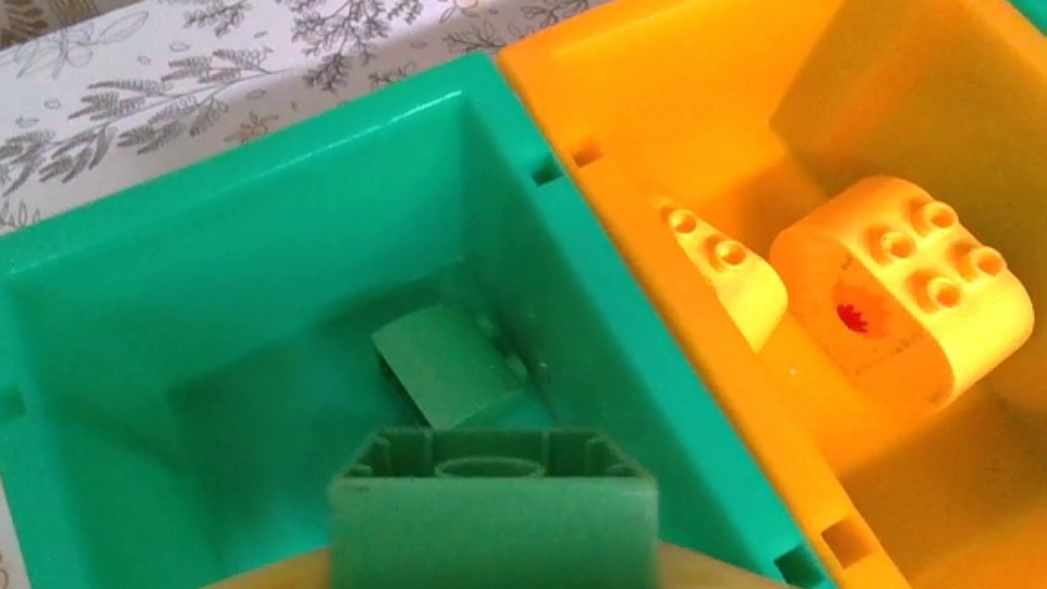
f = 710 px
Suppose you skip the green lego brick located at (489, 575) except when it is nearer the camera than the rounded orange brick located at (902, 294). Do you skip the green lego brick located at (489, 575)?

No

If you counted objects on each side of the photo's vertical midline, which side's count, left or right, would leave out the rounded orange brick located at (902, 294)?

Left

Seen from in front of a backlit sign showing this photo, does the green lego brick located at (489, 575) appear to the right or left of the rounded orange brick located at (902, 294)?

Left

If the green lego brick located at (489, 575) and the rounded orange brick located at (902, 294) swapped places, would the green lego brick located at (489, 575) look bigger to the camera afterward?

No

